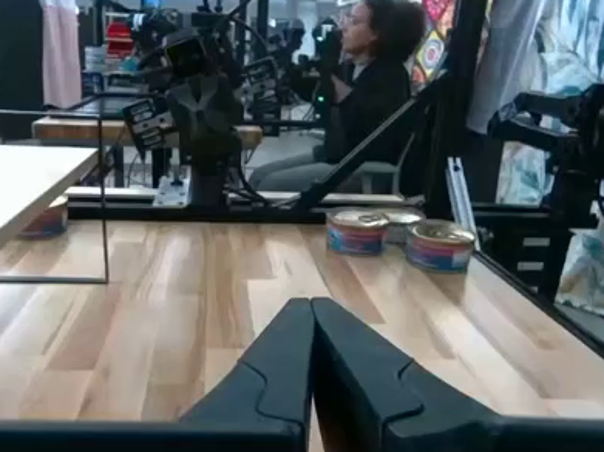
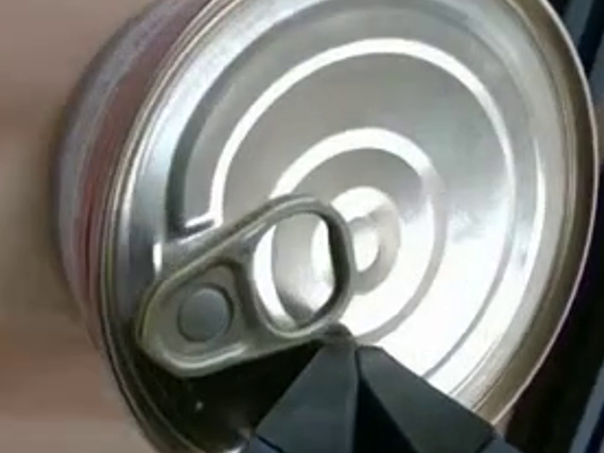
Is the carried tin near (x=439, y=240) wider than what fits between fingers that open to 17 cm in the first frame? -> No.
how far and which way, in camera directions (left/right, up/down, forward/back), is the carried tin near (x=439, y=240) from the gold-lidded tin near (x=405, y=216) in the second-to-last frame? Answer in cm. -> right: 1.1, down: 3.3, back: 11.5
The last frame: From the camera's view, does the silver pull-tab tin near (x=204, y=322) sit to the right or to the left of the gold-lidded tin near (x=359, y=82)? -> left
